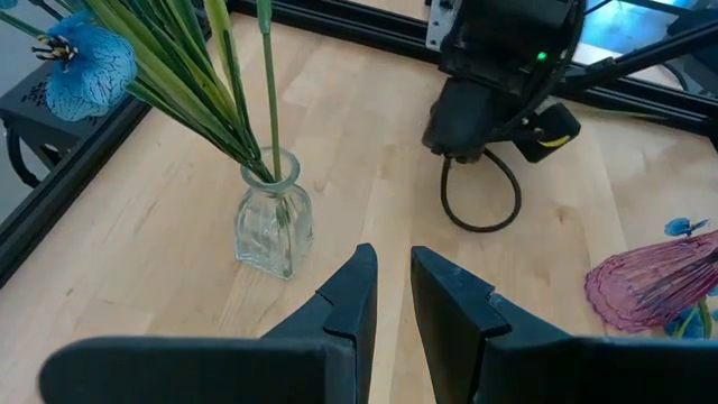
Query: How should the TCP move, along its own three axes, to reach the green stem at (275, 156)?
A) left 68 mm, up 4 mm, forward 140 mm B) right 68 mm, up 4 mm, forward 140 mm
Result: A
